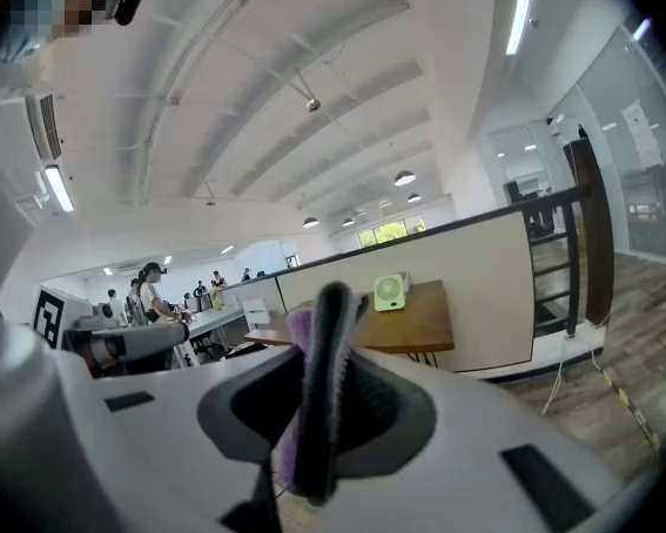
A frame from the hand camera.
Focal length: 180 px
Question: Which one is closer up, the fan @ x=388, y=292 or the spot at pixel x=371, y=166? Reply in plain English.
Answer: the fan @ x=388, y=292

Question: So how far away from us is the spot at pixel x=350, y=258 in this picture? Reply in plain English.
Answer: I'd estimate 1.15 m.

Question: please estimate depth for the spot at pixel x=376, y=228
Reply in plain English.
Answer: I'd say 5.93 m.

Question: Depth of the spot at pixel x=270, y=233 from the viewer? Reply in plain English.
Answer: About 5.39 m.

